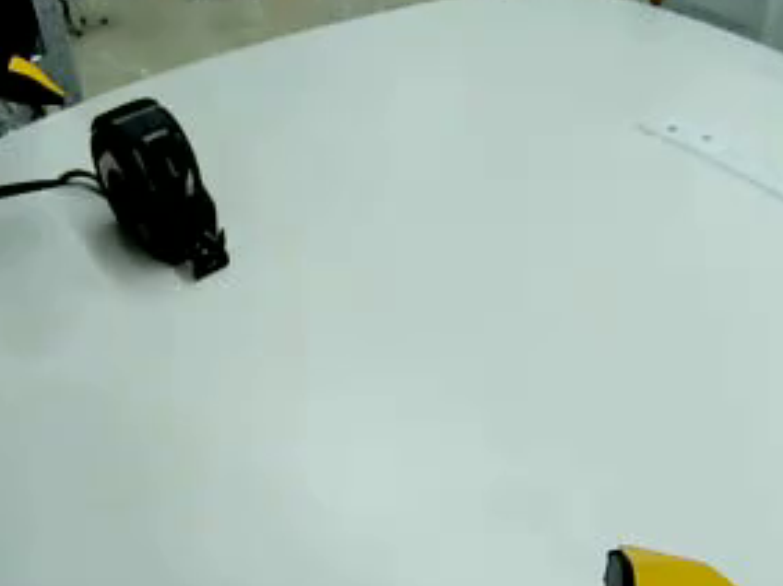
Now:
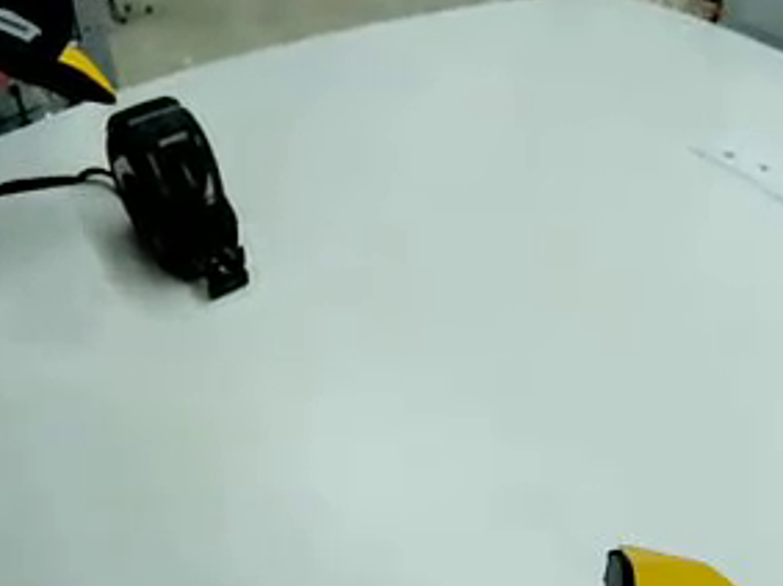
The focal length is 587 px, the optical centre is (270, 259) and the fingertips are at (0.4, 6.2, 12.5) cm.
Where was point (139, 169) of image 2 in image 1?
[125, 165]
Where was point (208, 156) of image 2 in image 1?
[188, 151]
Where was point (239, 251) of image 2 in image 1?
[219, 234]
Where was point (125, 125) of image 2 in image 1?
[110, 125]
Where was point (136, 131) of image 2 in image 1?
[121, 129]
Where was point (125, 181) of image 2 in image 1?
[110, 177]
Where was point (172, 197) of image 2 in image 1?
[157, 190]
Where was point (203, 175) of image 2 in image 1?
[184, 169]
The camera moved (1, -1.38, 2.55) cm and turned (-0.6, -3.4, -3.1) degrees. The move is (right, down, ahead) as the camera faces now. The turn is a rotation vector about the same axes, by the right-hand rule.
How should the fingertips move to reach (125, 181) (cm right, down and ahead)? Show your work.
Match in image 1: (110, 177)
Lens distortion: small
With the camera's turn undone = (110, 177) rotated by (0.6, 3.4, 3.1) degrees = (151, 164)
Parallax in x = 151 - 125 = 26 px
Pixels from centre = 151 - 270 = -119 px
Depth = (focal length * move right - pixels from centre * move ahead) / parallax = (587 * 1 - (-119) * 2.55) / 26 = (587 - (-303.45)) / 26 = 890.45 / 26 = 34.2 cm
Right of the camera: about -8.7 cm
Down from the camera: about -4.7 cm
Offset = (right, down, depth) - fingertips = (-8.7, -4.7, 34.2) - (0.4, 6.2, 12.5) = (-9.1, -10.9, 21.7) cm
Between the fingers? no
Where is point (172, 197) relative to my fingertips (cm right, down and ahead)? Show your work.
Match in image 1: (157, 190)
Lens distortion: small
With the camera's turn undone = (157, 190) rotated by (0.6, 3.4, 3.1) degrees = (197, 179)
Parallax in x = 197 - 172 = 25 px
Pixels from centre = 197 - 270 = -73 px
Depth = (focal length * move right - pixels from centre * move ahead) / parallax = (587 * 1 - (-73) * 2.55) / 25 = (587 - (-186.15)) / 25 = 773.15 / 25 = 30.9 cm
Right of the camera = (x - centre x) * depth / focal length = (172 - 270) * 30.9 / 587 = -5.2 cm
Down from the camera = (y - centre y) * depth / focal length = (197 - 259) * 30.9 / 587 = -3.3 cm
Offset = (right, down, depth) - fingertips = (-5.2, -3.3, 30.9) - (0.4, 6.2, 12.5) = (-5.6, -9.5, 18.4) cm
Between the fingers? no
